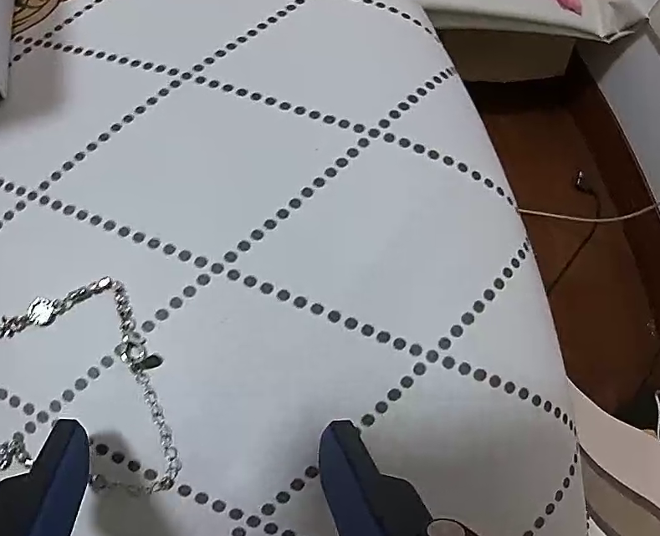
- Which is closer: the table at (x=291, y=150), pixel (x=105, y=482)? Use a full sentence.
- Between the table at (x=291, y=150) and pixel (x=105, y=482), the one that comes first in depth is pixel (x=105, y=482).
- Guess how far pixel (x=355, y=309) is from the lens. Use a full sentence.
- Seen from the camera, pixel (x=355, y=309) lies at a depth of 138 mm.
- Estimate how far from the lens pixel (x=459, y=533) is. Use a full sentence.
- Pixel (x=459, y=533) is at a depth of 79 mm.
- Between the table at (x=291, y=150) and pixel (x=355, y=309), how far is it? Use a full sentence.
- The vector from pixel (x=355, y=309) to the table at (x=291, y=150) has a length of 51 mm.
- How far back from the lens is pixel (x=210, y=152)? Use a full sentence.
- The depth of pixel (x=210, y=152) is 147 mm.
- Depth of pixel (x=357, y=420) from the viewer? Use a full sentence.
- Seen from the camera, pixel (x=357, y=420) lies at a depth of 129 mm.
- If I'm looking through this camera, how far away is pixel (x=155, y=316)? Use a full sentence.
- The range from the camera to pixel (x=155, y=316) is 130 mm.
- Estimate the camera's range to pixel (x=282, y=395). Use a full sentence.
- The distance between the camera and pixel (x=282, y=395) comes out to 128 mm.
